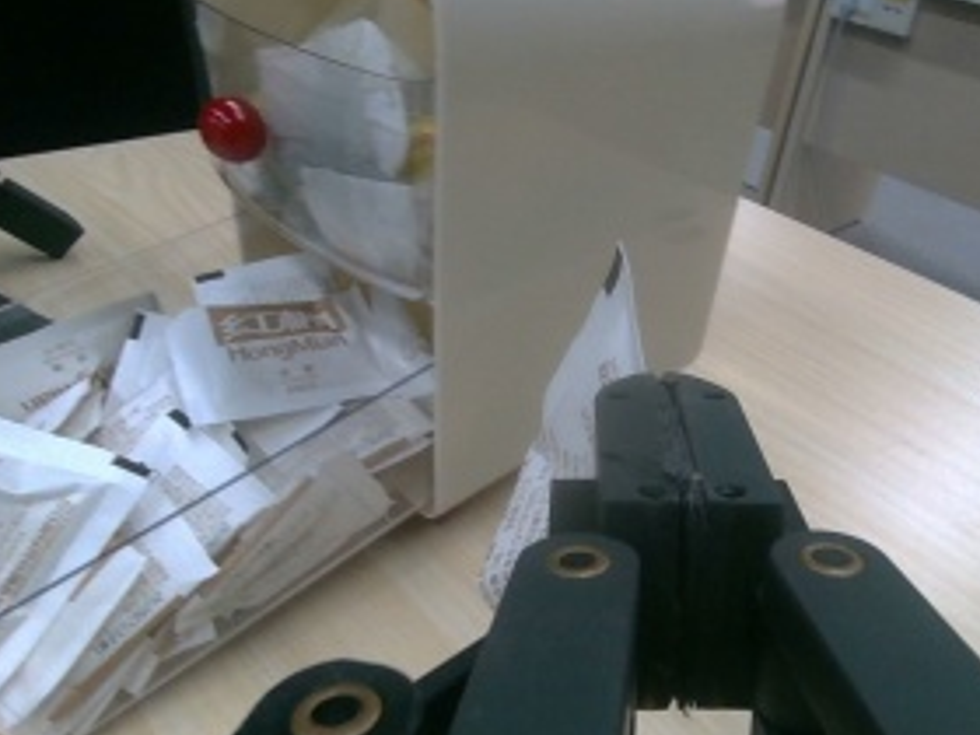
The small red ball: how wide? Answer in metres. Answer: 0.017
Estimate the camera's range to the small red ball. Answer in metres. Answer: 0.202
